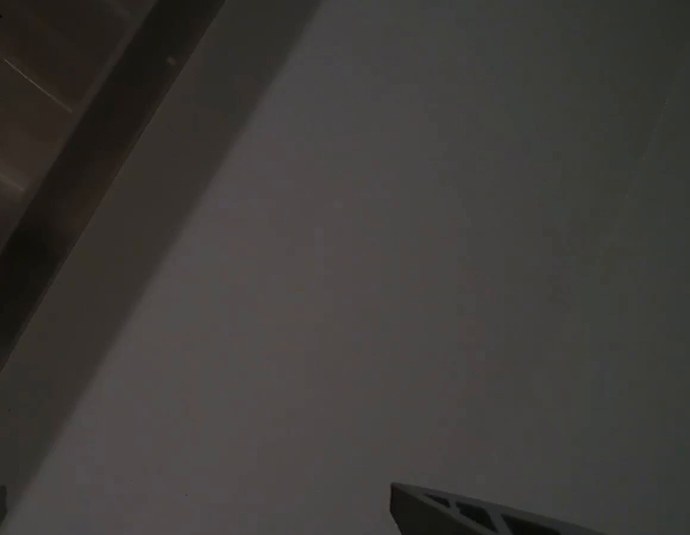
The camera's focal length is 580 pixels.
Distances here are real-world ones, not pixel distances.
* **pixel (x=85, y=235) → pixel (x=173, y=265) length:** 40 mm
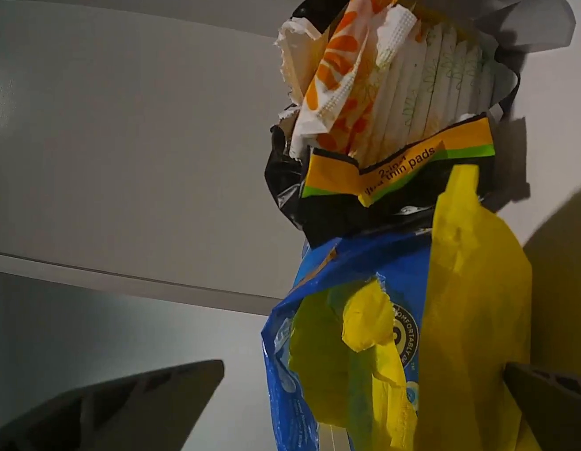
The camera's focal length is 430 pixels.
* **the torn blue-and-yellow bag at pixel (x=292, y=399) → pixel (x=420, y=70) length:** 178 mm
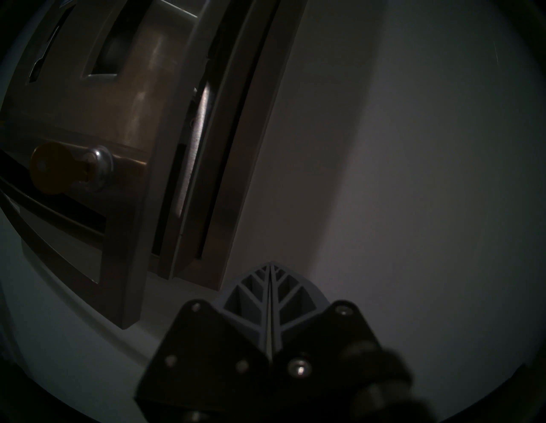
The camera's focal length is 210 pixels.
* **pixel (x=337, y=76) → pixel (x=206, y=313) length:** 204 mm
